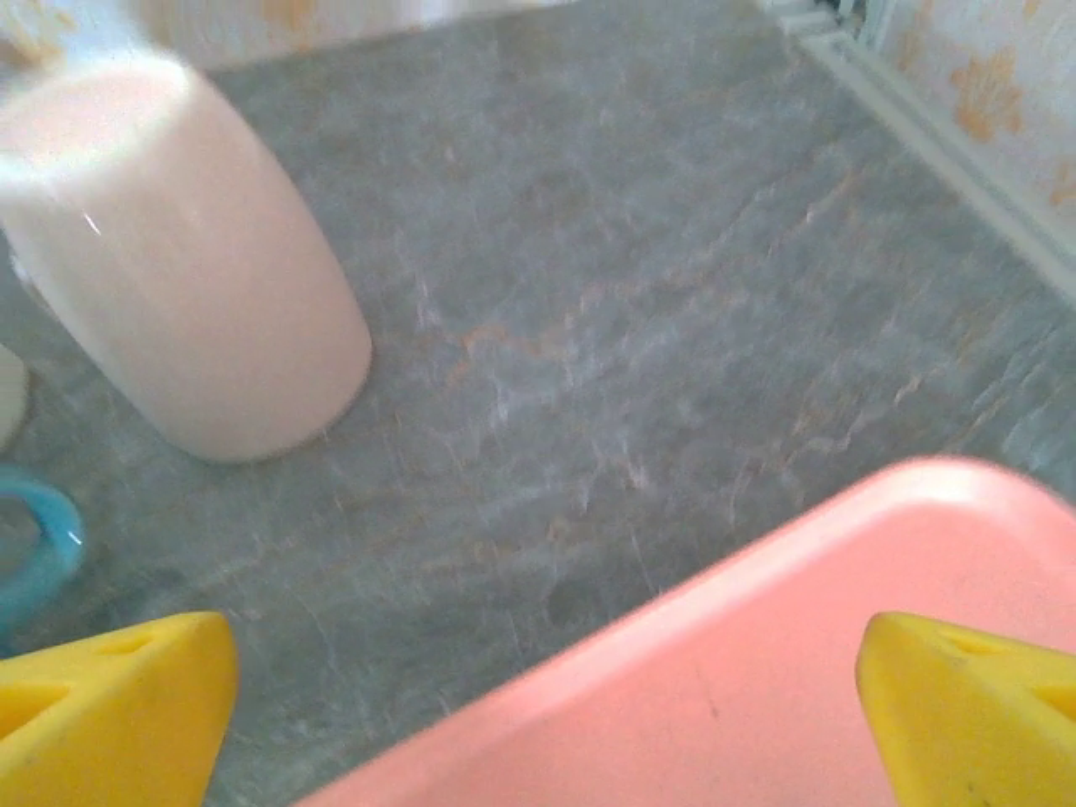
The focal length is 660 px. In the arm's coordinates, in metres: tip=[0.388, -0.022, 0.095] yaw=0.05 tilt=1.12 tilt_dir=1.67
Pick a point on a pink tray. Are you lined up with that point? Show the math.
Pink tray: pixel (712, 698)
Where the gripper would land if lowered straight down: (580, 749)
Error right in the image ≈ 0.033 m
Error up in the image ≈ 0.011 m
Image right, in the arm's axes = (cos(yaw), sin(yaw)) = (cos(0.05), sin(0.05)) = (0.999, 0.050)
Image up, in the arm's axes = (-sin(yaw), cos(yaw)) = (-0.050, 0.999)
Move = error right · image right + error up · image up = 0.033 · (0.999, 0.050) + 0.011 · (-0.050, 0.999) = (0.032, 0.013) m
Goal = tip + move = (0.388, -0.022) + (0.032, 0.013) = (0.420, -0.009) m
Distance to move = √(0.032² + 0.013²) = 0.035 m
Lined up (within 0.02 m)? 0.035 ≥ 0.02, so no
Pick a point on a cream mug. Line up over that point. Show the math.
Cream mug: pixel (158, 227)
Where the gripper would land if lowered straight down: (580, 749)
Error right in the image ≈ -0.092 m
Error up in the image ≈ 0.100 m
Image right, in the arm's axes = (cos(yaw), sin(yaw)) = (cos(0.05), sin(0.05)) = (0.999, 0.050)
Image up, in the arm's axes = (-sin(yaw), cos(yaw)) = (-0.050, 0.999)
Move = error right · image right + error up · image up = -0.092 · (0.999, 0.050) + 0.100 · (-0.050, 0.999) = (-0.097, 0.095) m
Goal = tip + move = (0.388, -0.022) + (-0.097, 0.095) = (0.291, 0.073) m
Distance to move = √((-0.097)² + 0.095²) = 0.136 m
Already lined up (within 0.02 m)? 0.136 ≥ 0.02, so no
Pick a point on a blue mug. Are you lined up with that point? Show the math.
Blue mug: pixel (54, 562)
Where the gripper would land if lowered straight down: (580, 749)
Error right in the image ≈ -0.139 m
Error up in the image ≈ 0.044 m
Image right, in the arm's axes = (cos(yaw), sin(yaw)) = (cos(0.05), sin(0.05)) = (0.999, 0.050)
Image up, in the arm's axes = (-sin(yaw), cos(yaw)) = (-0.050, 0.999)
Move = error right · image right + error up · image up = -0.139 · (0.999, 0.050) + 0.044 · (-0.050, 0.999) = (-0.141, 0.037) m
Goal = tip + move = (0.388, -0.022) + (-0.141, 0.037) = (0.247, 0.015) m
Distance to move = √((-0.141)² + 0.037²) = 0.146 m
Lined up (within 0.02 m)? 0.146 ≥ 0.02, so no
